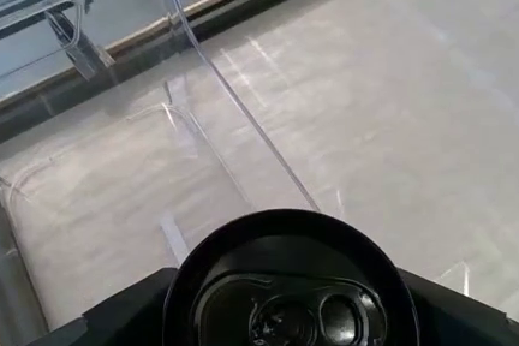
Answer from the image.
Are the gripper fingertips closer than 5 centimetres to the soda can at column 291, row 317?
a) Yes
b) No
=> a)
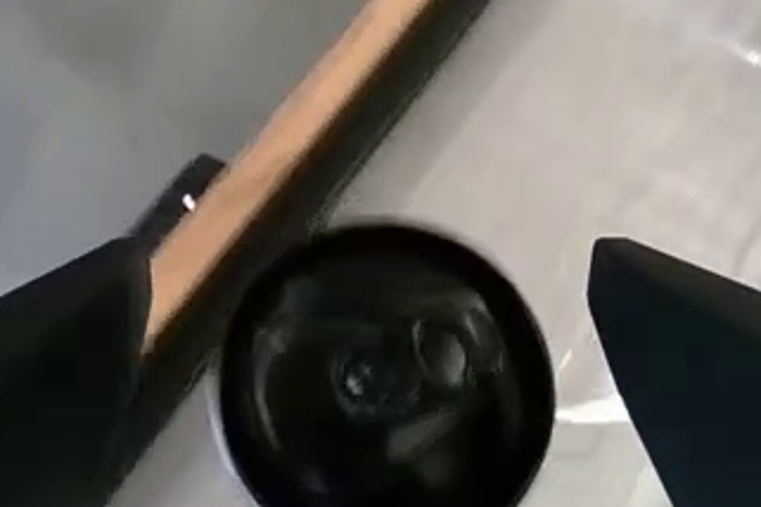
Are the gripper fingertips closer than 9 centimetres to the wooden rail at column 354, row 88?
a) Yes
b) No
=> b)
